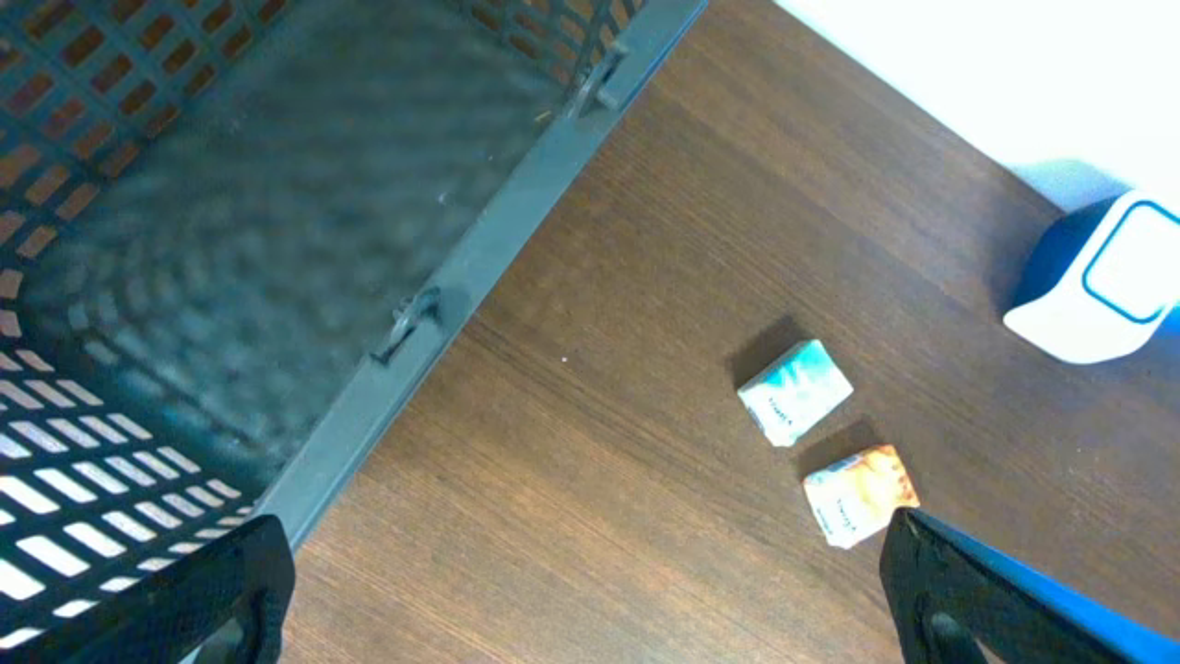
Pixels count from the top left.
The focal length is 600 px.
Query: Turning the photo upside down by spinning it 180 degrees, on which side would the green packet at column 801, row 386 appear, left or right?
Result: Left.
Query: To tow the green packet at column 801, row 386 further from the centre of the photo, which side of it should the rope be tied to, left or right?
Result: Right.
